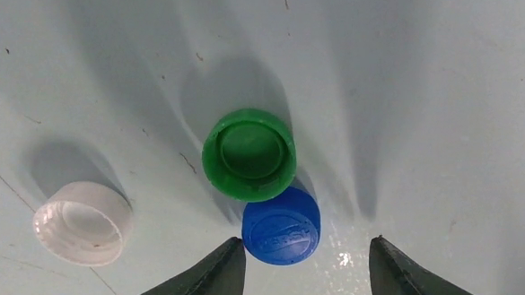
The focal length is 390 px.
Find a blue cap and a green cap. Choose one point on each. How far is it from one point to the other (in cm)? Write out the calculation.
Blue cap: pixel (281, 220), depth ≈ 13.7 cm
Green cap: pixel (249, 151), depth ≈ 13.3 cm
Gap across the image ≈ 2.6 cm
Depth gap = 13.7 - 13.3 = 0.4 cm
Straight-line distance = √(gap across the image² + depth gap²) = √(2.6² + 0.4²) = 2.6 cm
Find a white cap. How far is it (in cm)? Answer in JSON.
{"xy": [83, 220], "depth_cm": 14.7}
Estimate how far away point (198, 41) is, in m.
0.116
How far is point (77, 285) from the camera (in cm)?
17.3
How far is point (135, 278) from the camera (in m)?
0.171
